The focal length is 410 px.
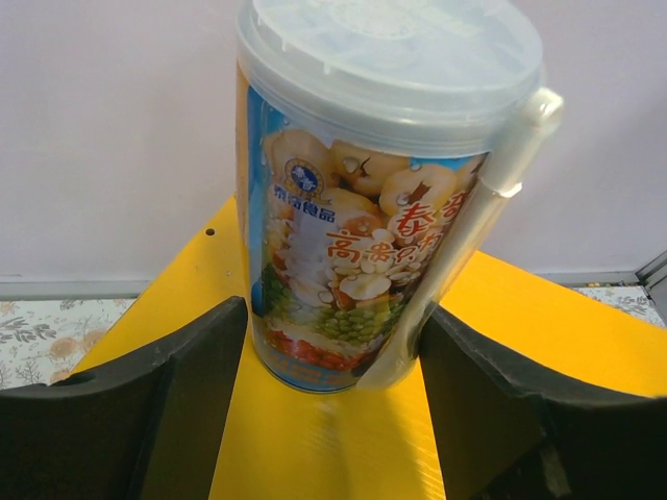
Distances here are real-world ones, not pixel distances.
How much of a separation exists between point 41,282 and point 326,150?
642 mm

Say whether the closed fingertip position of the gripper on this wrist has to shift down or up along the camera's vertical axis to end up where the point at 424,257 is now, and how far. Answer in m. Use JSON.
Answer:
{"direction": "up", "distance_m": 0.018}

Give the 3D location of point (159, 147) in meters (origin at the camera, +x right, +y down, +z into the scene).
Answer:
(-0.180, -0.111, 0.412)

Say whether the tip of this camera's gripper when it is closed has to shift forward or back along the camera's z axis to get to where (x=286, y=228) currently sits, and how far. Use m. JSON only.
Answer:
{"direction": "back", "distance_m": 0.050}

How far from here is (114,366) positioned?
84mm

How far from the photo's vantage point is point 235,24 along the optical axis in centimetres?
32.5

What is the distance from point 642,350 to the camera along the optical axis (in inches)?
8.39

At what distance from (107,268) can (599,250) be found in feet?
2.532

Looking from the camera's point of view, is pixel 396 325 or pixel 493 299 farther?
pixel 493 299

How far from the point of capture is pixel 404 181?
0.254ft

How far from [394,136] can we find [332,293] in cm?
5.2

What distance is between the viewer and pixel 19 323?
20.80 inches

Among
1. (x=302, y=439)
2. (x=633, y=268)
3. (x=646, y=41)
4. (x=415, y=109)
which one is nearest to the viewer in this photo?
(x=415, y=109)

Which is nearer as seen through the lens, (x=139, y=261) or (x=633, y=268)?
(x=139, y=261)

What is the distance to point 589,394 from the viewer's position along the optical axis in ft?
0.217

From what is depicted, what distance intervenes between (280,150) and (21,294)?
25.10 inches

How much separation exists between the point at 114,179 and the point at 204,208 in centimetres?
10.2

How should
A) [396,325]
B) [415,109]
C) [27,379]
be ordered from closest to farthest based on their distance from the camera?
[415,109] → [396,325] → [27,379]

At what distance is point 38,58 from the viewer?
1.082ft

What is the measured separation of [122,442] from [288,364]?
0.094 m

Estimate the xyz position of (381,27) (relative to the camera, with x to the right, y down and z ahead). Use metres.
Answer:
(0.009, -0.046, 0.081)

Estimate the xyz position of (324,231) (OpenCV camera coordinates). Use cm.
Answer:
(-0.3, -0.6, 9.4)

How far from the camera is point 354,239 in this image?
0.092m

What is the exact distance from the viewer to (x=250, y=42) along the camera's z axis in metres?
0.078

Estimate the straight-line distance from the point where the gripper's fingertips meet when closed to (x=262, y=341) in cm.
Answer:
3.2

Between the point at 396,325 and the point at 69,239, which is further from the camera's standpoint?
the point at 69,239

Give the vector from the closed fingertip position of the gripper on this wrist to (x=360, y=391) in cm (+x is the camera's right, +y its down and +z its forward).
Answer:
(1.5, 4.1, 3.0)
